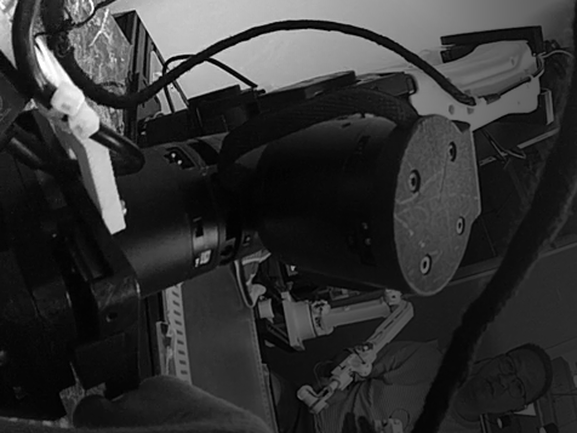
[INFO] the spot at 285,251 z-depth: 15 cm
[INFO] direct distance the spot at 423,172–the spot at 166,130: 36 cm
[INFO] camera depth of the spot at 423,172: 11 cm
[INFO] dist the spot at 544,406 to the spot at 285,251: 465 cm
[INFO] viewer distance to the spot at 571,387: 317 cm
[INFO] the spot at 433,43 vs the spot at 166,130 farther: the spot at 433,43
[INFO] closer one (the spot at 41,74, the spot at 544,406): the spot at 41,74
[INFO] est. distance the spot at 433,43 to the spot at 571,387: 404 cm
